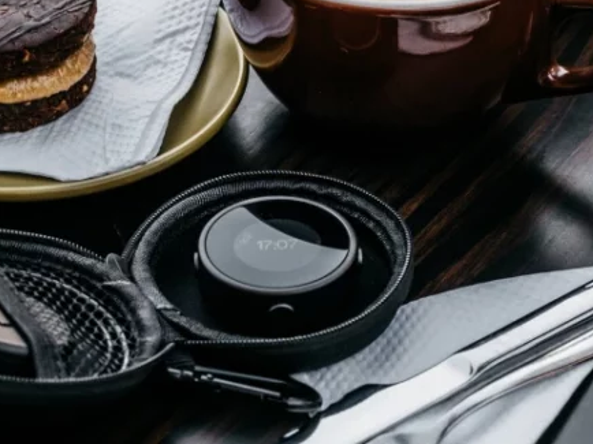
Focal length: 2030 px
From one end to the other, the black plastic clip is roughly 4.7 centimeters.
